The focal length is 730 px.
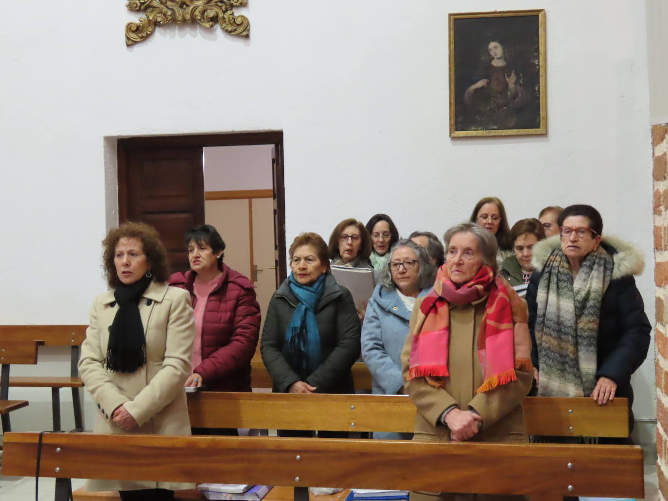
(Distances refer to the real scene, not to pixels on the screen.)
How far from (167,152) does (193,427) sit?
127 inches

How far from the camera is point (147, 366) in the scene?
3.04 metres

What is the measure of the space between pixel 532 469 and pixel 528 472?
0.05 ft

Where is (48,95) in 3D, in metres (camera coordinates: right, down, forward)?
(-2.29, -1.25, 5.88)

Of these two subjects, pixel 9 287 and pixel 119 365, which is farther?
pixel 9 287

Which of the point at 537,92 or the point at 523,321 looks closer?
the point at 523,321

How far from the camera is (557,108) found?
17.5ft

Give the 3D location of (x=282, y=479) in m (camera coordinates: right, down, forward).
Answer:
(-0.16, 0.70, 2.24)

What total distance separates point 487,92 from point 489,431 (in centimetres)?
340

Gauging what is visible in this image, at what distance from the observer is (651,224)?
17.1 ft

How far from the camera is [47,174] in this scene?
592 centimetres

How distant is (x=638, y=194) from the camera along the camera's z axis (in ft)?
17.1

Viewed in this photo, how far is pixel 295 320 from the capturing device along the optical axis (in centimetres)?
363

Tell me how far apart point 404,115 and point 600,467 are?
150 inches

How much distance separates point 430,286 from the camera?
359 cm

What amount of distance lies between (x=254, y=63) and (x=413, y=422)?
346cm

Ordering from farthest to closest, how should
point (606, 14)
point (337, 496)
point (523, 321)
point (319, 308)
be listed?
point (606, 14) > point (319, 308) > point (337, 496) > point (523, 321)

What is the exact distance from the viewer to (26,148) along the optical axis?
593 centimetres

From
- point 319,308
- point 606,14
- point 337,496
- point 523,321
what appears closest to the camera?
point 523,321

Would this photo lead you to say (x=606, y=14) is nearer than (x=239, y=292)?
No

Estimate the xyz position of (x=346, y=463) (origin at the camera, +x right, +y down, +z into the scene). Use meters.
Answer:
(0.04, 0.64, 2.20)

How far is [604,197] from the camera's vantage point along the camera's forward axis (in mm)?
5270

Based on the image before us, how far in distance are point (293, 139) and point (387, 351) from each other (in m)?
2.58
